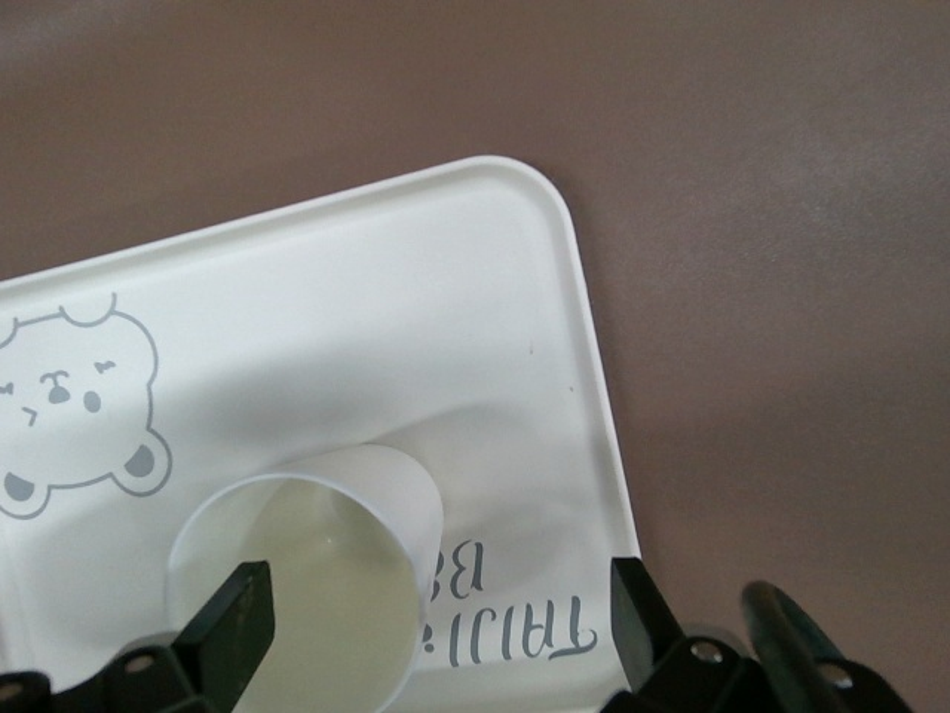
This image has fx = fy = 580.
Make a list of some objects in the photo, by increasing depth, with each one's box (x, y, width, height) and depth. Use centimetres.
white tray: [0, 157, 638, 555]; 23.2 cm
white cup: [166, 446, 276, 267]; 23.5 cm

